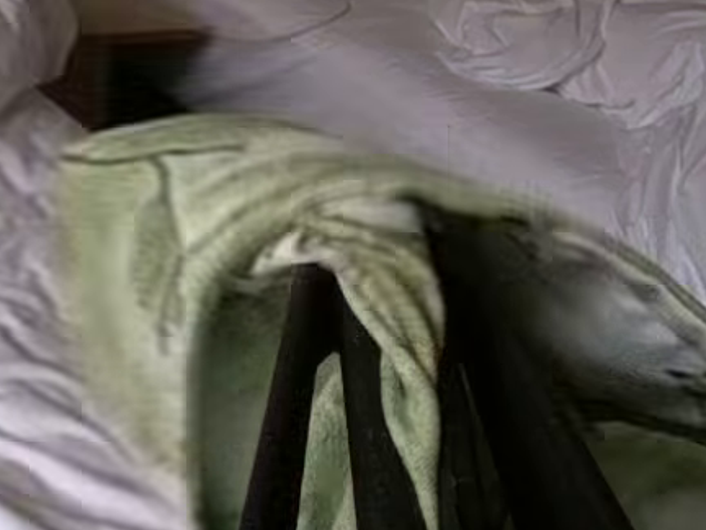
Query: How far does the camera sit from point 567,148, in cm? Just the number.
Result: 149.5
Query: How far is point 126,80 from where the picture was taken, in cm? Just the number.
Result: 198.0
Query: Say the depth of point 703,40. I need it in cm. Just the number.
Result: 152.6
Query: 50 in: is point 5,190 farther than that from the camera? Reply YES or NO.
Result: NO
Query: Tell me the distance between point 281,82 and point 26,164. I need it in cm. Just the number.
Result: 75.2
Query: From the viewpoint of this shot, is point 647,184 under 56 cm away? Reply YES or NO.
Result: NO
